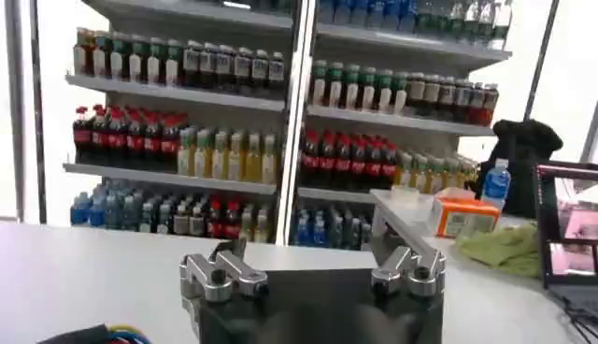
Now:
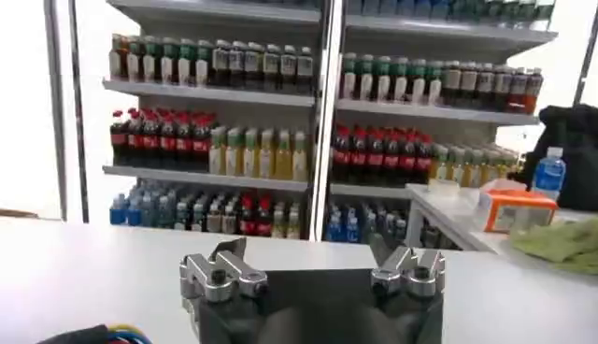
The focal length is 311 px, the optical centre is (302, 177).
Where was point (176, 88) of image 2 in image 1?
[145, 87]
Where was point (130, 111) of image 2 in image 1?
[96, 108]
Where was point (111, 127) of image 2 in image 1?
[74, 124]
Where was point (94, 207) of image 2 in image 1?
[53, 207]
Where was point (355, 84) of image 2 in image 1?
[325, 91]
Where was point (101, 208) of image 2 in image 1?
[60, 208]
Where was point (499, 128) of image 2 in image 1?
[461, 138]
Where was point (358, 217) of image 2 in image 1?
[325, 220]
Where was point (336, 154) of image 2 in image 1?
[305, 159]
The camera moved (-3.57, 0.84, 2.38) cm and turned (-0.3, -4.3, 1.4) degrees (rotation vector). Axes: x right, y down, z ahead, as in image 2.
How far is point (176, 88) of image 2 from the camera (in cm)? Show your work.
Match in image 1: (145, 87)
Lens distortion: small
With the camera's turn undone = (145, 87) rotated by (0.3, 4.3, -1.4) degrees = (171, 92)
Disparity in x = 171 - 176 = -5 px, too small to triangulate
Depth ~ 126.4 cm
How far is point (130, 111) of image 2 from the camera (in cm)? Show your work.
Match in image 1: (96, 108)
Lens distortion: small
With the camera's turn undone = (96, 108) rotated by (0.3, 4.3, -1.4) degrees = (126, 114)
Disparity in x = 126 - 130 = -4 px, too small to triangulate
Depth ~ 139.8 cm
